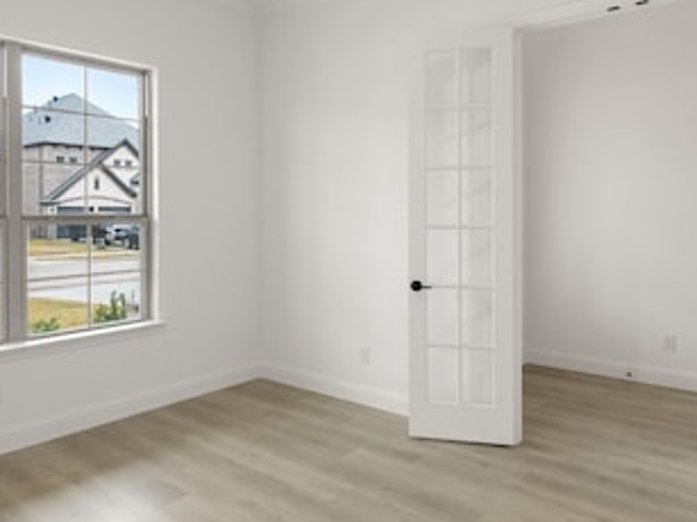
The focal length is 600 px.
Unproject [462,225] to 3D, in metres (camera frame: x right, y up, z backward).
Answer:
(0.68, 0.22, -3.58)

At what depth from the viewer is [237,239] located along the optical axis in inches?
186

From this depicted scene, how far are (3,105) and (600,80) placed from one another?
4474mm

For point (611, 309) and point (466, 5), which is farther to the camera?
point (611, 309)

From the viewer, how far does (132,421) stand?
13.0 feet

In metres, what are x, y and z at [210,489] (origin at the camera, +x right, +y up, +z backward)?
(-0.69, -1.11, -3.02)

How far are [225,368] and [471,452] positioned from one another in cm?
206

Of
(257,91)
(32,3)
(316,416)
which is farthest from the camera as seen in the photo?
(257,91)

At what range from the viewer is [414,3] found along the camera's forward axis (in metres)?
3.84

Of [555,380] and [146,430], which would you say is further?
[555,380]

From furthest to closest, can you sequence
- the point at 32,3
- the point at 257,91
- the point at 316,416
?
the point at 257,91 > the point at 316,416 > the point at 32,3

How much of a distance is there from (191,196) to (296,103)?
107 cm

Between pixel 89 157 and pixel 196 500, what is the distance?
2.28m

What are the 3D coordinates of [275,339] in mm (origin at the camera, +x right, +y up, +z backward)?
(-590, -609, -4835)

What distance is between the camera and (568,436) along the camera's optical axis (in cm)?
367

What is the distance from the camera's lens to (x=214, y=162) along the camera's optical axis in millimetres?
4484

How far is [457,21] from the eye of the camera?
366 cm

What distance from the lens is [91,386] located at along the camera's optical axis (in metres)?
3.84

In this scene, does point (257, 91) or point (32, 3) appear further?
point (257, 91)

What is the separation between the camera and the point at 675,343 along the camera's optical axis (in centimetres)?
471

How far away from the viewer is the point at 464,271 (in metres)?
3.64

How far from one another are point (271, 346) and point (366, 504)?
7.12ft

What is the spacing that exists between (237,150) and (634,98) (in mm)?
3252
